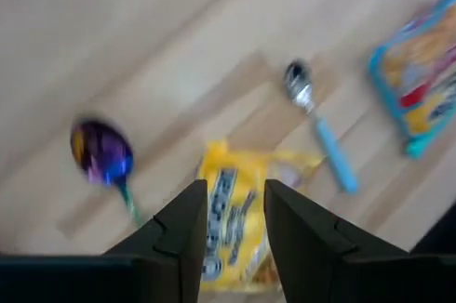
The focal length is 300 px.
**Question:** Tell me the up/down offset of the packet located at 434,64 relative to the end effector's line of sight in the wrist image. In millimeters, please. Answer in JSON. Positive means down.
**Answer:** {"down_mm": -24}

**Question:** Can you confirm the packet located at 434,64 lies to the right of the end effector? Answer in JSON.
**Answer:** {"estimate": true}

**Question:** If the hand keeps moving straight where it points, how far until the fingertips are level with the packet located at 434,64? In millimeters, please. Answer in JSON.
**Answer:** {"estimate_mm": 200}

